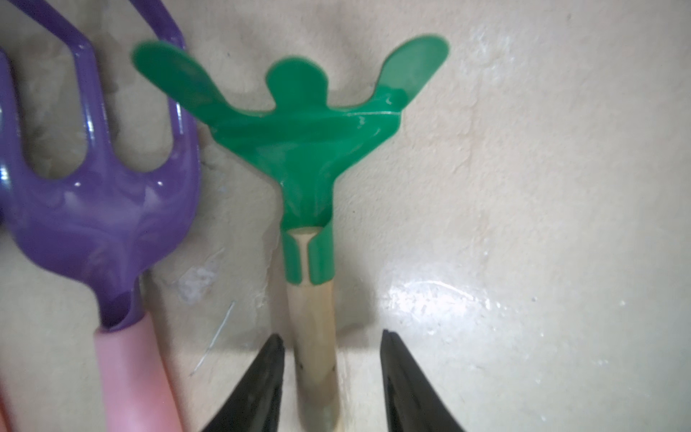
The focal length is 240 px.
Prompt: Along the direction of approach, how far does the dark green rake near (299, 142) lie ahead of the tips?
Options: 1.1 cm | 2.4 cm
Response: 2.4 cm

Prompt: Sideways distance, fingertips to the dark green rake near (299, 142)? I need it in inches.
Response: left: 0.5 in

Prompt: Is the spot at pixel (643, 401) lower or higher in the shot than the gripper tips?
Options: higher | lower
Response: lower

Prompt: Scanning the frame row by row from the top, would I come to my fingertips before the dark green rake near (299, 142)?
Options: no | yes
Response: no

